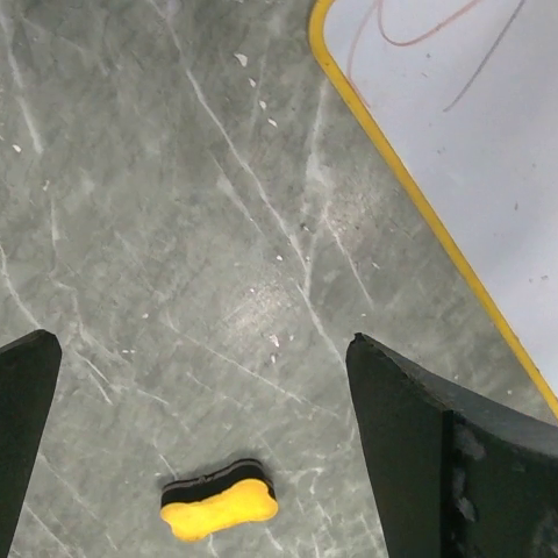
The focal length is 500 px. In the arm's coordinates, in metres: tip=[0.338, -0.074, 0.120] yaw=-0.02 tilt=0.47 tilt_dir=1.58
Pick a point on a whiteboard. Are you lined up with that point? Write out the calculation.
Whiteboard: at (545, 144)
Spot straight below the gripper: (213, 225)
Gap right in the picture ≈ 0.155 m
Gap up in the picture ≈ 0.042 m
Picture right, in the arm's axes = (cos(yaw), sin(yaw)) = (cos(-0.02), sin(-0.02)) = (1.000, -0.020)
Picture up, in the arm's axes = (-sin(yaw), cos(yaw)) = (0.020, 1.000)
Move = gap right · picture right + gap up · picture up = 0.155 · (1.000, -0.020) + 0.042 · (0.020, 1.000) = (0.156, 0.039) m
Goal = tip + move = (0.338, -0.074) + (0.156, 0.039) = (0.494, -0.035) m
Length of the move = √(0.156² + 0.039²) = 0.161 m
Lined up (within 0.02 m)? 0.161 ≥ 0.02, so no
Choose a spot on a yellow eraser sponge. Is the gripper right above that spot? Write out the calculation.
Yellow eraser sponge: at (227, 499)
Spot straight below the gripper: (213, 225)
Gap right in the picture ≈ 0.009 m
Gap up in the picture ≈ -0.174 m
Picture right, in the arm's axes = (cos(yaw), sin(yaw)) = (cos(-0.02), sin(-0.02)) = (1.000, -0.020)
Picture up, in the arm's axes = (-sin(yaw), cos(yaw)) = (0.020, 1.000)
Move = gap right · picture right + gap up · picture up = 0.009 · (1.000, -0.020) + (-0.174) · (0.020, 1.000) = (0.006, -0.174) m
Goal = tip + move = (0.338, -0.074) + (0.006, -0.174) = (0.344, -0.248) m
Length of the move = √(0.006² + (-0.174)²) = 0.174 m
Lined up (within 0.02 m)? 0.174 ≥ 0.02, so no
